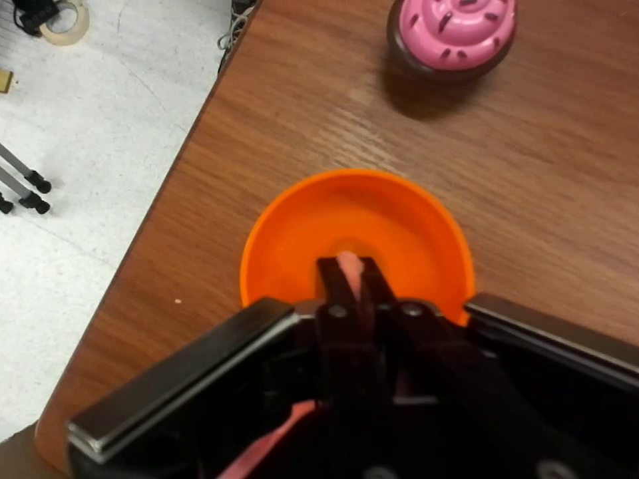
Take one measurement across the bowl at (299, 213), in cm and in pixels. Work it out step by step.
True size ≈ 8.3 cm
Edge pixels: (249, 234), (470, 251)
Size in pixels = sqrt((470 - 249)^2 + (251 - 234)^2) = 222 px
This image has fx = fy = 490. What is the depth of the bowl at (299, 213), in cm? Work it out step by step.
Depth = focal length * true size / size in pixels = 490 * 8.3 / 222 = 18.3 cm
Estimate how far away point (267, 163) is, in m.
0.235
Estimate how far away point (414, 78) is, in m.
0.230
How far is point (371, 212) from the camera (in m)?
0.203
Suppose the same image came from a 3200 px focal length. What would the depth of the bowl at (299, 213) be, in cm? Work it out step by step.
Depth = focal length * true size / size in pixels = 3200 * 8.3 / 222 = 119.6 cm
